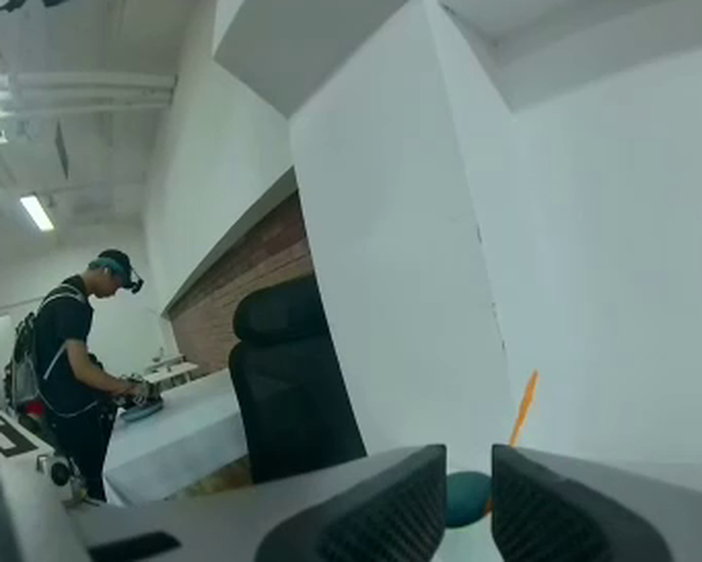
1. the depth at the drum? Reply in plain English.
I can't spot any drum.
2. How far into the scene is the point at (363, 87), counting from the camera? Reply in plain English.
Somewhere near 46.6cm.
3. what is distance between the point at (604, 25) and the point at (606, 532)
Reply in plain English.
Just about 59.6cm.
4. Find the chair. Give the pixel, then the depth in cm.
(293, 373), 88.9cm
